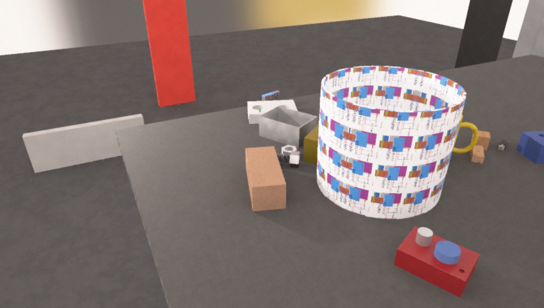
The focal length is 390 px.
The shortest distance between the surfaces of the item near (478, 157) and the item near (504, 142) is 0.043 metres.
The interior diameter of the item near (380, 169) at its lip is 0.240 metres.
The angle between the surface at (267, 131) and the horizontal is 90°.
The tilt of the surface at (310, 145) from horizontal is 90°.
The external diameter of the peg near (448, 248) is 0.034 metres.
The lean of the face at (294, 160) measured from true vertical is 28°.
